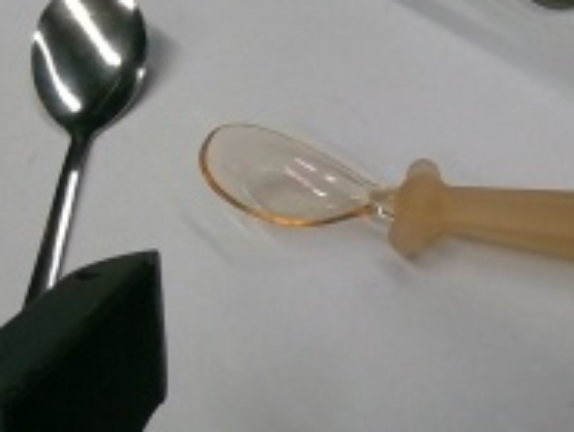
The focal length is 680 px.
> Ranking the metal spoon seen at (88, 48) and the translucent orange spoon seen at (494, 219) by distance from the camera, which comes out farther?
I think the metal spoon.
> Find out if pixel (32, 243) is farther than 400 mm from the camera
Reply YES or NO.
NO
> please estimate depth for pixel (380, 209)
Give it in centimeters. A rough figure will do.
It's about 17 cm away.
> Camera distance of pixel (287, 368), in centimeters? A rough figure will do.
Somewhere near 15 cm.
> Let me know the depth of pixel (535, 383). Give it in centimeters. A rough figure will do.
14 cm or so.
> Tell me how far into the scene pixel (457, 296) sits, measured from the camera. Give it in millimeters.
About 152 mm.
